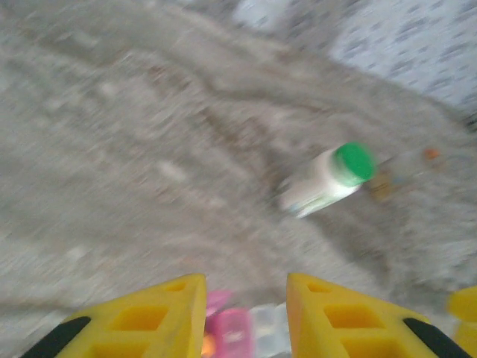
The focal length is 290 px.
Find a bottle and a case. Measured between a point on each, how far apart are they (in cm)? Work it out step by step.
Bottle: pixel (329, 179), depth ≈ 27.6 cm
Case: pixel (238, 331), depth ≈ 24.6 cm
Offset in the image plane ≈ 15.4 cm
Depth offset = 27.6 - 24.6 = 3.0 cm
Total distance = √(offset in the image plane² + depth offset²) = √(15.4² + 3.0²) = 15.7 cm
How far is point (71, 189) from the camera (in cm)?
25.5
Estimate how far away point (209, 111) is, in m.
0.36
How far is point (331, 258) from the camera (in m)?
0.35
